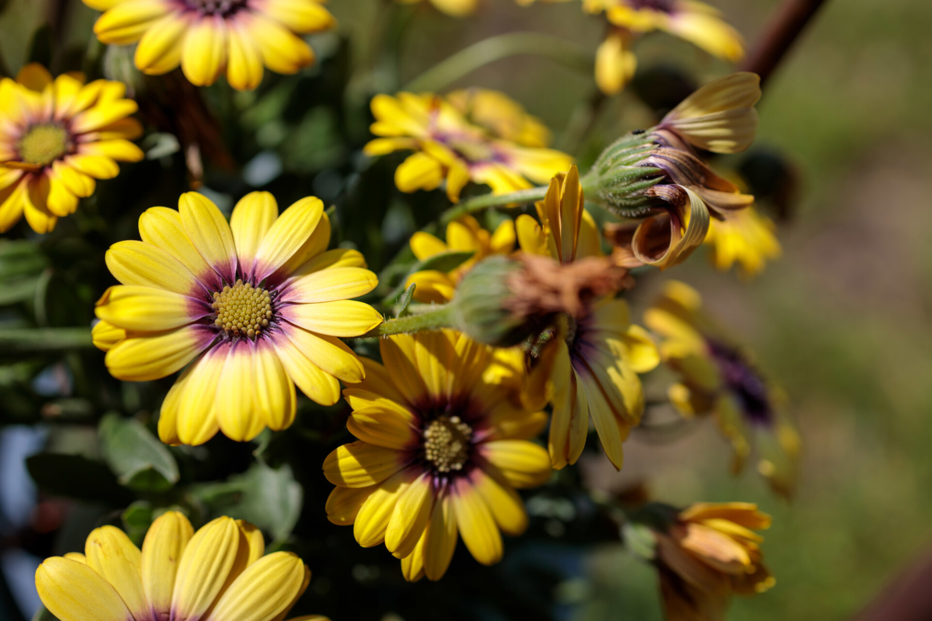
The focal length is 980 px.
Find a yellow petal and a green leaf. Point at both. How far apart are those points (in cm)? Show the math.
Yellow petal: pixel (156, 353), depth: about 19.1 cm
Green leaf: pixel (257, 499), depth: about 22.8 cm
Difference in the image plane: about 3.8 cm
Depth difference = 22.8 - 19.1 = 3.7 cm
Straight-line distance = sqrt(difference in the image plane^2 + depth difference^2) = sqrt(3.8^2 + 3.7^2) = 5.3 cm
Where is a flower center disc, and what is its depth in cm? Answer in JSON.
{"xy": [242, 309], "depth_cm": 20.6}
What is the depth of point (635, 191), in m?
0.215
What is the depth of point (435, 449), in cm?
21.7
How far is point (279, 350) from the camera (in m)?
0.198
